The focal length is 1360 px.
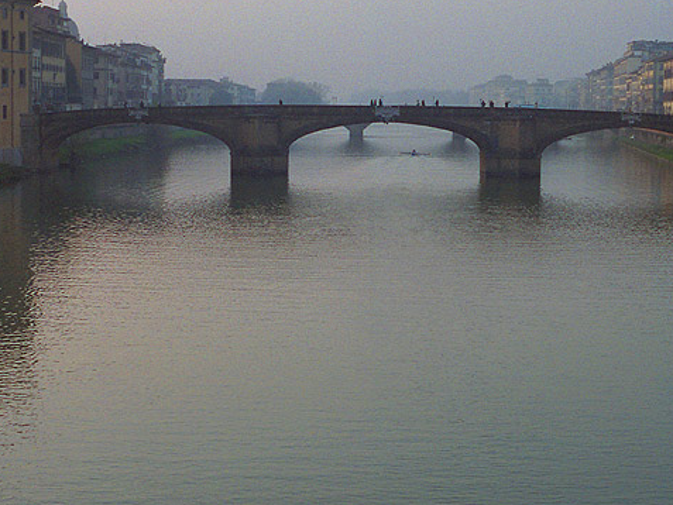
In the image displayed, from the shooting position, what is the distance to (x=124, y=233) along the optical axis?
58.9 m

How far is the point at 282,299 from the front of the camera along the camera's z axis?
4002cm

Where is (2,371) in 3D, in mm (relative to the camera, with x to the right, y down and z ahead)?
(-7360, 2623, 30393)

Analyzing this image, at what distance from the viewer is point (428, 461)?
2349 cm

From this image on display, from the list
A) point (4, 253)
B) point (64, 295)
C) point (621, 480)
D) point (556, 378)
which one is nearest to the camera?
point (621, 480)

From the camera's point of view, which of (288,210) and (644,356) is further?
(288,210)

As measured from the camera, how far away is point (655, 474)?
2272 centimetres

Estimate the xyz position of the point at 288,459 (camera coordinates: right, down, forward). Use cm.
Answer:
(-83, 359, 2378)

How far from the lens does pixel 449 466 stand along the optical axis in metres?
23.2

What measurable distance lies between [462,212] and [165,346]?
3814cm

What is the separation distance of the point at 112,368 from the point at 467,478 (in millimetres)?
11059

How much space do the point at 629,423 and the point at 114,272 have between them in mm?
24253

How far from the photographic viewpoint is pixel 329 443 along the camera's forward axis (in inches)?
973

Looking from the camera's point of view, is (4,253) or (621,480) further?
(4,253)

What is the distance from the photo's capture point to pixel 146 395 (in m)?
28.3

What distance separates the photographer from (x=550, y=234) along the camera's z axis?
58.4m

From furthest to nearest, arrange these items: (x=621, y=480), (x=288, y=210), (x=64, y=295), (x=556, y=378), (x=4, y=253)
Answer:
(x=288, y=210), (x=4, y=253), (x=64, y=295), (x=556, y=378), (x=621, y=480)

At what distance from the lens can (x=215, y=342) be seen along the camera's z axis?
33.8m

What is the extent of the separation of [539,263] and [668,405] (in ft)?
71.0

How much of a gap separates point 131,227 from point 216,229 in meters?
3.85

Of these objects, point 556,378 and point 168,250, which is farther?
point 168,250

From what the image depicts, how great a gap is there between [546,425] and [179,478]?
286 inches

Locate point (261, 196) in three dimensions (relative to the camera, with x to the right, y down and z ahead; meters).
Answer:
(-4.30, -3.22, 78.60)
